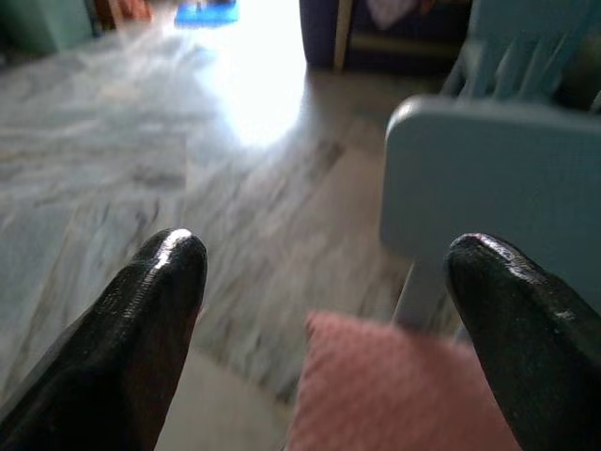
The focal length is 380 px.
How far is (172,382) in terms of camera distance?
0.08m

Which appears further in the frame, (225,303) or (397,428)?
(225,303)

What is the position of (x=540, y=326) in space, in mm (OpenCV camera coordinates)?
(42, 18, 68)

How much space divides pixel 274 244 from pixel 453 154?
0.76 metres

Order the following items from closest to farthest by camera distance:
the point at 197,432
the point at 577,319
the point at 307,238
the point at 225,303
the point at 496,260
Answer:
the point at 577,319 → the point at 496,260 → the point at 197,432 → the point at 225,303 → the point at 307,238

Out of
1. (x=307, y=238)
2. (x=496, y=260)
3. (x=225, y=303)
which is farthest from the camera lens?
(x=307, y=238)

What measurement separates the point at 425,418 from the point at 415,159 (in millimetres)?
286

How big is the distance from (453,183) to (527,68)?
968mm

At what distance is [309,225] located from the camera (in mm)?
1145

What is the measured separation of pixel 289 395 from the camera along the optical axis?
0.83 metres

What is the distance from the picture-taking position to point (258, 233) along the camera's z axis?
3.662 feet

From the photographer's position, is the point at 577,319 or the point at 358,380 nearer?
the point at 577,319

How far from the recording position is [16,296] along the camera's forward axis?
0.95 metres

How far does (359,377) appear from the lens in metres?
0.47

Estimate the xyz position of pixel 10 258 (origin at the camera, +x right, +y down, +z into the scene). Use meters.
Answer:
(-0.790, 0.096, 1.027)

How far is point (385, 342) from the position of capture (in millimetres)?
503

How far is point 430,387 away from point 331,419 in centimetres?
12.2

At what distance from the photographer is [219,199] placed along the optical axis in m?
1.21

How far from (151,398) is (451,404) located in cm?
44.9

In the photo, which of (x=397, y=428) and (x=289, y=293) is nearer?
(x=397, y=428)

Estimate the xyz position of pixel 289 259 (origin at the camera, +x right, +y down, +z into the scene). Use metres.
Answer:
(-0.038, 0.100, 1.055)

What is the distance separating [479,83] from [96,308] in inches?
47.44

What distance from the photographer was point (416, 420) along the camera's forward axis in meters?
0.42
